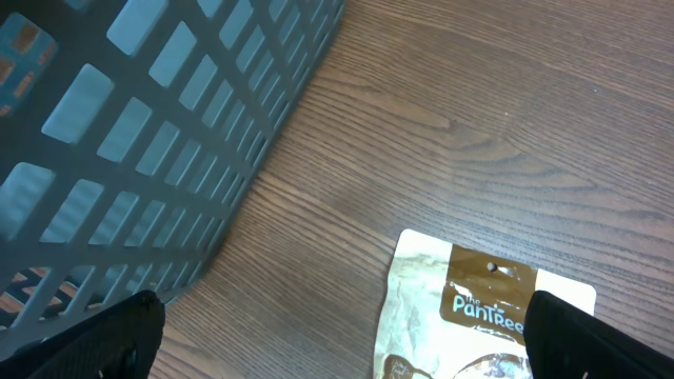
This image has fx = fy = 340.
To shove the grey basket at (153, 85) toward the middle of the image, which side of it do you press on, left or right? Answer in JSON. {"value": "left"}
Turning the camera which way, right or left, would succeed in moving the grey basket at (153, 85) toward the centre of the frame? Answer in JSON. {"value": "left"}
